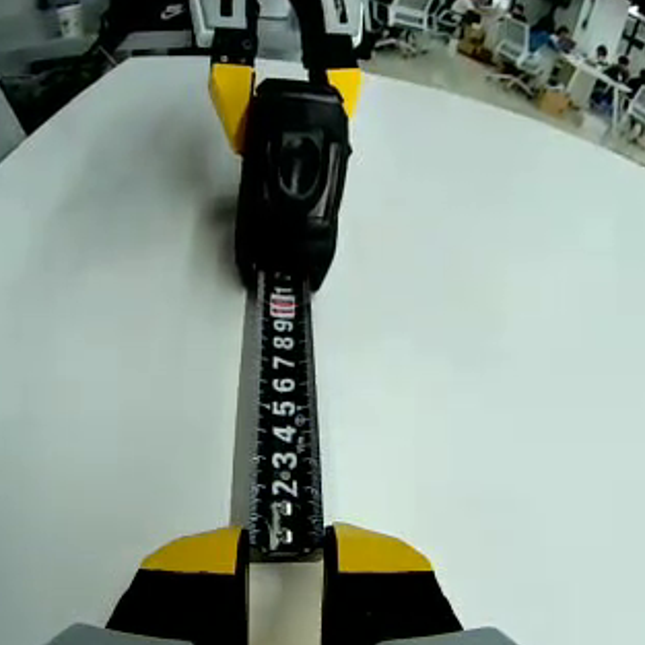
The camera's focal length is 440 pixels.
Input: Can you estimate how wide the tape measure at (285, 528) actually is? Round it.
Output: 2 cm
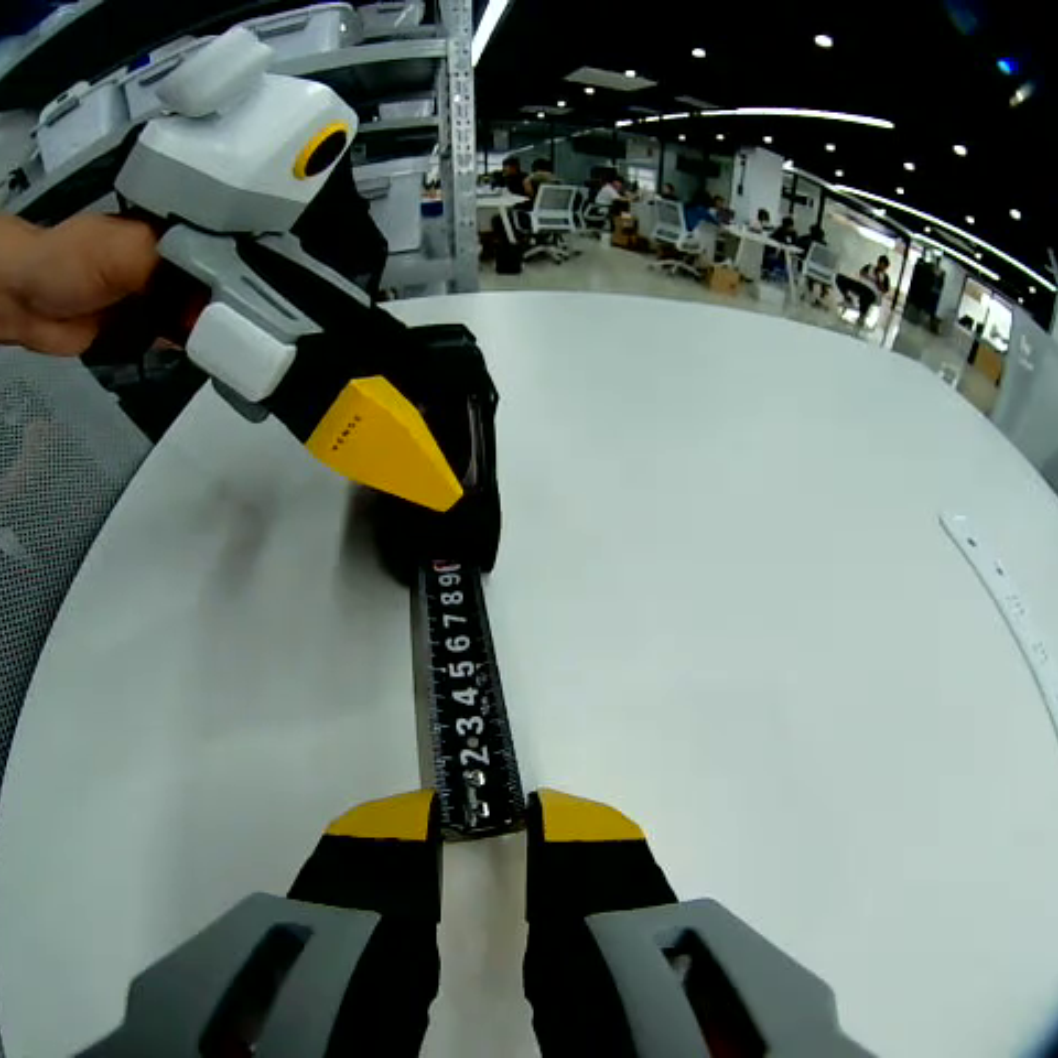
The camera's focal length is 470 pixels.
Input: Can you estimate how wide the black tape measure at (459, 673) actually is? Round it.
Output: 2 cm
